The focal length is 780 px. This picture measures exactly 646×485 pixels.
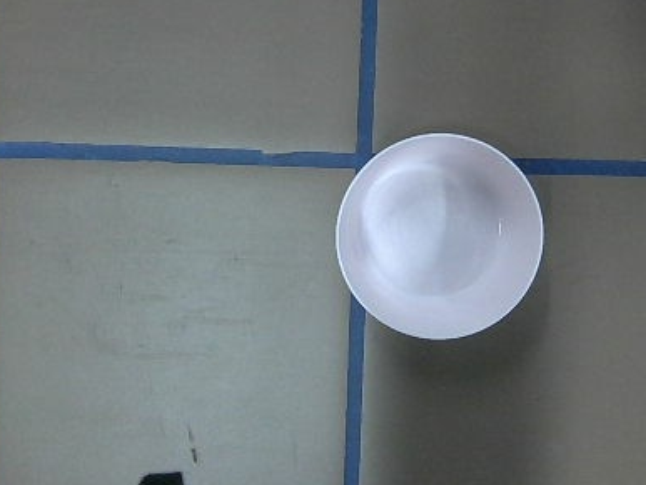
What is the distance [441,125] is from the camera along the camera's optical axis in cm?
47.8

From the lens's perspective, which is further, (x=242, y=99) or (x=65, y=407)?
(x=65, y=407)

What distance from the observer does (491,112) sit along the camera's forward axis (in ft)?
1.557

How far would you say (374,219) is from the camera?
48.1 cm

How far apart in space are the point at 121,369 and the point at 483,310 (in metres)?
0.235

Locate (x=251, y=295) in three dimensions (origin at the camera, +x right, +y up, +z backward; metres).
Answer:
(-0.045, -0.034, -0.502)

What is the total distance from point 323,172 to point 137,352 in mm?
167

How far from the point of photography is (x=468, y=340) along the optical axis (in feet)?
1.635

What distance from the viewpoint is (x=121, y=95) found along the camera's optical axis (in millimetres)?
487

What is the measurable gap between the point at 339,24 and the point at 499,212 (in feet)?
0.495

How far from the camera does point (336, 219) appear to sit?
0.492m

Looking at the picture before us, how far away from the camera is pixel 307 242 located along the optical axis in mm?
495

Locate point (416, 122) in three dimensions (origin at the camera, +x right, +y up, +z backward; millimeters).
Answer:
(58, 75, -479)

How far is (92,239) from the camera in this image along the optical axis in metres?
0.503

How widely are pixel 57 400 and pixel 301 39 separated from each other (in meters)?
0.281

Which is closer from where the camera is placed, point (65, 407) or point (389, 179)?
point (389, 179)

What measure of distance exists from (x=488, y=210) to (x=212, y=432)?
22.8 cm

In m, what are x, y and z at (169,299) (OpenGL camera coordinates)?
(-0.097, -0.036, -0.506)

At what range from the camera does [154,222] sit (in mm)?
499

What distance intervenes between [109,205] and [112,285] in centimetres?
5.1
